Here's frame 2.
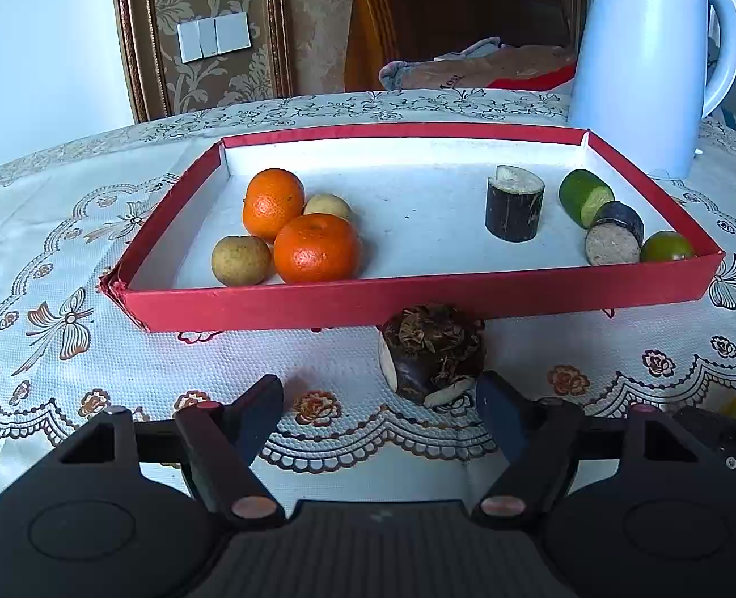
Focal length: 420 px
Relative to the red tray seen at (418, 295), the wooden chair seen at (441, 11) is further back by 0.985 m.
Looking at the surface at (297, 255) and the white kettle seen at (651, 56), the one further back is the white kettle seen at (651, 56).
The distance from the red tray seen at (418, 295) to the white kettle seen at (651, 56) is 0.335 m.
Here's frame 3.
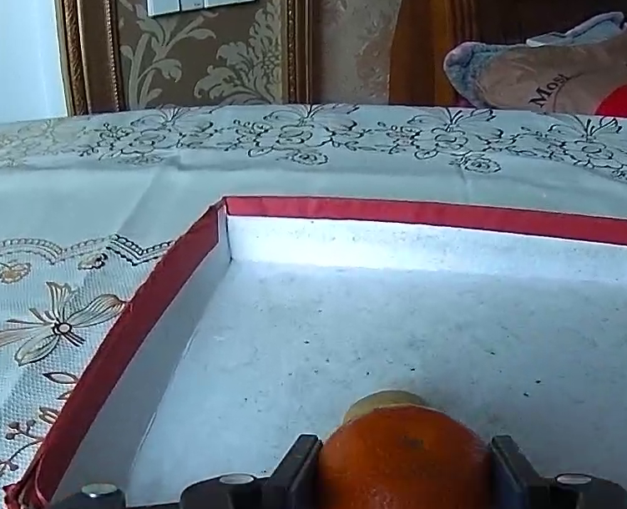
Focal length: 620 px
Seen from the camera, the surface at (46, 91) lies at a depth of 0.786 m.
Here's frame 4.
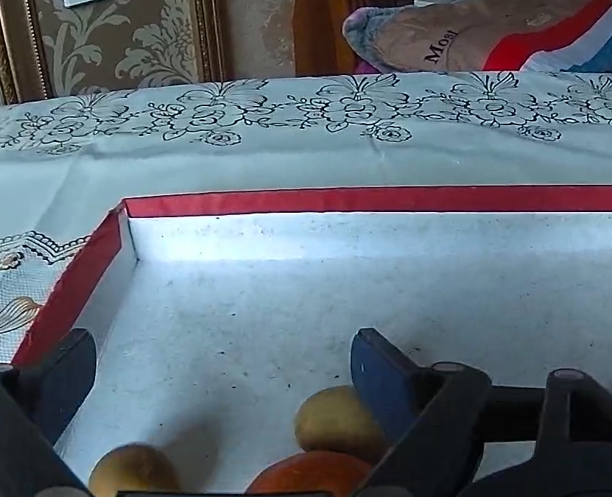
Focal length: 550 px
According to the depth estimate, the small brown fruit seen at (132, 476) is 0.144 m from the camera.
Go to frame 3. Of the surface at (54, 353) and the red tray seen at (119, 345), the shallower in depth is the red tray seen at (119, 345).
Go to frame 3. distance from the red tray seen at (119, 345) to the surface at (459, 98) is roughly 1.005 m
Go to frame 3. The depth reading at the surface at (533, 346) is 0.251 m.
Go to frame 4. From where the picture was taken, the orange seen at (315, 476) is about 0.135 m away.
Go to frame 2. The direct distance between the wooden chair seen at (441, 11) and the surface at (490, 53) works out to 0.221 m.
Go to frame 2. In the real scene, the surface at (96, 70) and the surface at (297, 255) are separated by 0.801 m, point to point.
